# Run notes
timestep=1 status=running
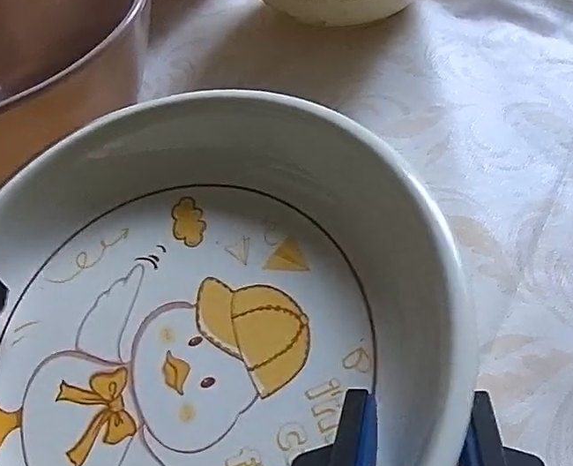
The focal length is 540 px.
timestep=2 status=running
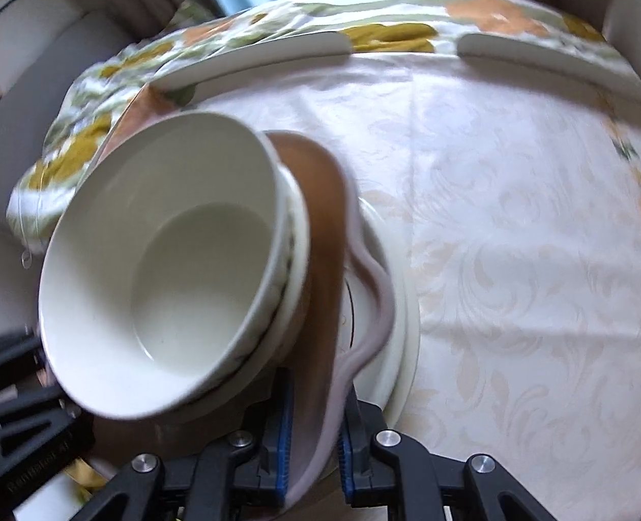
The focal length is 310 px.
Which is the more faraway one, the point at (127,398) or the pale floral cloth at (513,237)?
The pale floral cloth at (513,237).
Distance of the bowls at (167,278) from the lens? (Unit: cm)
13.2 centimetres.
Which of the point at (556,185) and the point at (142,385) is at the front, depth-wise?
The point at (142,385).
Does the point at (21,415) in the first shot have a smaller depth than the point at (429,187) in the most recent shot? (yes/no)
Yes.
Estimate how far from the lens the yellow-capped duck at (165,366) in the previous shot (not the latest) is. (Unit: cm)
15.5 centimetres.
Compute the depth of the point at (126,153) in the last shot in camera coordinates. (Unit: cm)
11.4 centimetres.
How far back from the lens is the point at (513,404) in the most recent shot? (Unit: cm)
12.3 centimetres.
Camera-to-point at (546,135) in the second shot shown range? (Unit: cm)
18.6 centimetres.
